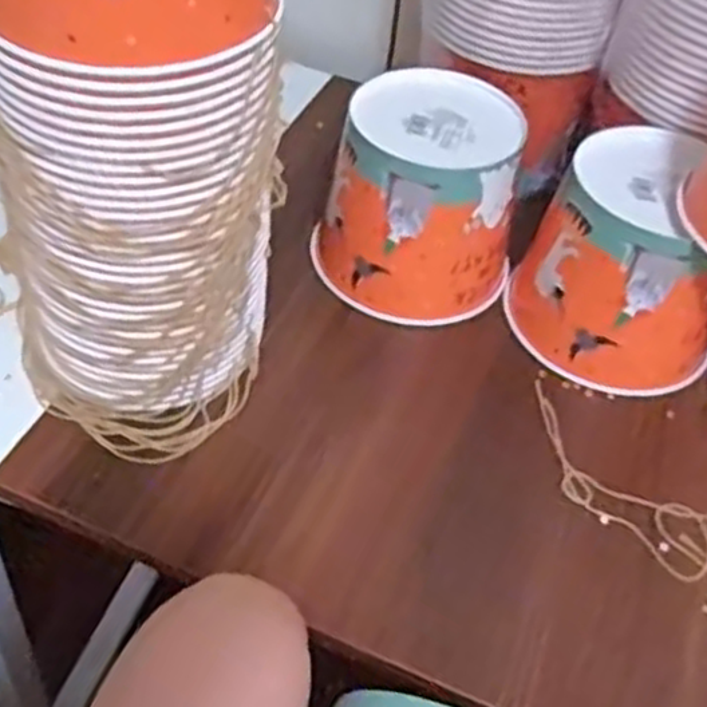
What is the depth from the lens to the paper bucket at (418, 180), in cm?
70.6
